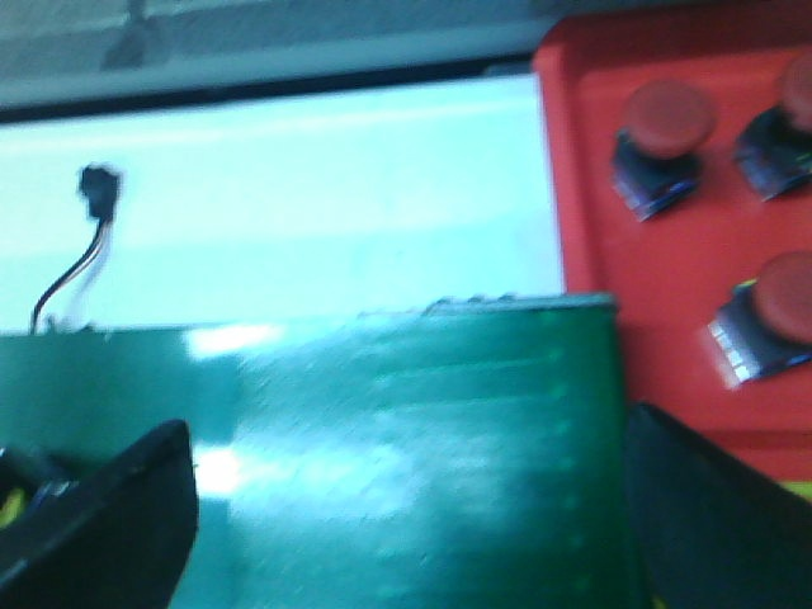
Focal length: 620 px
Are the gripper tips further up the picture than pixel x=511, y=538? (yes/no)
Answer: yes
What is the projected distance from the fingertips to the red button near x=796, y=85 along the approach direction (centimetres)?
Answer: 18.4
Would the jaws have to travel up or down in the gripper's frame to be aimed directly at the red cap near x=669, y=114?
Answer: up
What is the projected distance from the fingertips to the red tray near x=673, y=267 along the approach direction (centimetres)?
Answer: 21.2
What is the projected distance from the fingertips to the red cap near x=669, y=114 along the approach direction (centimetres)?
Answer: 18.5
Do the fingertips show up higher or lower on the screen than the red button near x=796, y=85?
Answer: lower
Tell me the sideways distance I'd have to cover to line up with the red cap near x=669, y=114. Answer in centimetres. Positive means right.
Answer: +11.1
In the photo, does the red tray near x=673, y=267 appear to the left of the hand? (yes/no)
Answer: no
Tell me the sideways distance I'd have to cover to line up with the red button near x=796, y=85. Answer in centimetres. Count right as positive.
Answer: +16.3
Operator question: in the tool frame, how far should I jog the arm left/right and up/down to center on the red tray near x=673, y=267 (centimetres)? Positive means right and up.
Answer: +13.6, -3.2
